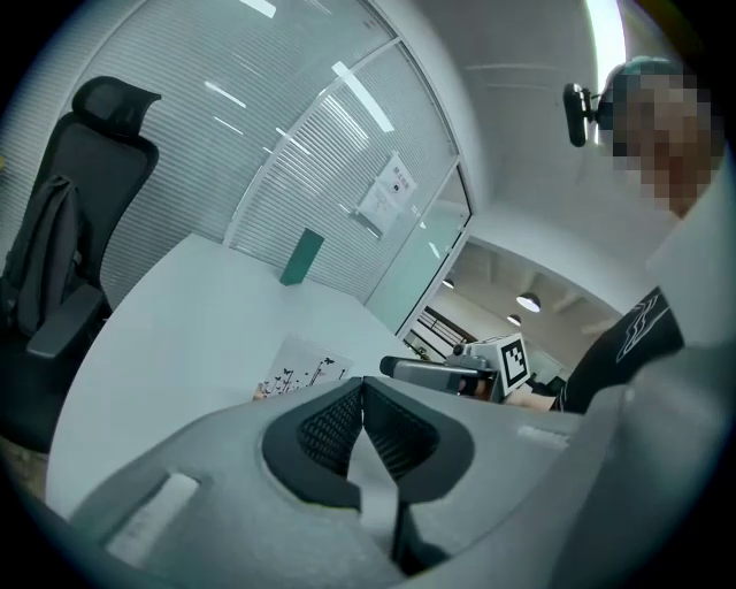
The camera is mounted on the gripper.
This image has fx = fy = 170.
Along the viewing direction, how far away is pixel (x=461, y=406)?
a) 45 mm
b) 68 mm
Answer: b
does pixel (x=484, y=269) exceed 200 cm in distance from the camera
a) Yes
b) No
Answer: a
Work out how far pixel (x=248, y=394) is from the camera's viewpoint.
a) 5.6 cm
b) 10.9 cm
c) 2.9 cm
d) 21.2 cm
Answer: d
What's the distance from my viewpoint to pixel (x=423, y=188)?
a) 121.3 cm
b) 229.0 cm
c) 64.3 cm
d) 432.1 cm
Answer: a
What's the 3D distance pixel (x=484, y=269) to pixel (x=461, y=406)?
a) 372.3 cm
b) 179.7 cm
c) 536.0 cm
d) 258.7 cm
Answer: c
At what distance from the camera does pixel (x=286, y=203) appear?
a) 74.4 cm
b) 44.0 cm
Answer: a
